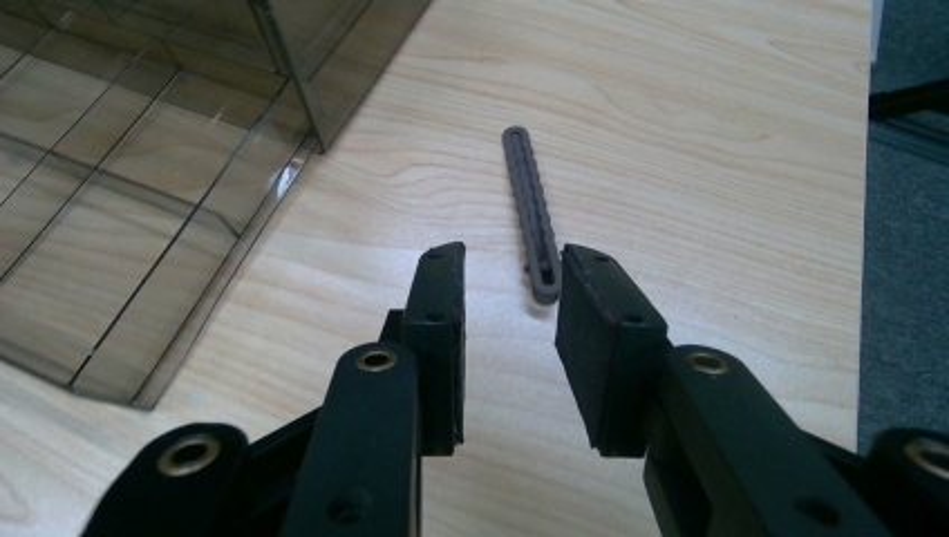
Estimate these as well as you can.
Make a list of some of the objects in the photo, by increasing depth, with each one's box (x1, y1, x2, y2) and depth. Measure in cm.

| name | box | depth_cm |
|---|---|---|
| dark gray plastic bar | [501, 125, 562, 304] | 17.0 |
| clear plastic organizer box | [0, 0, 427, 407] | 20.2 |

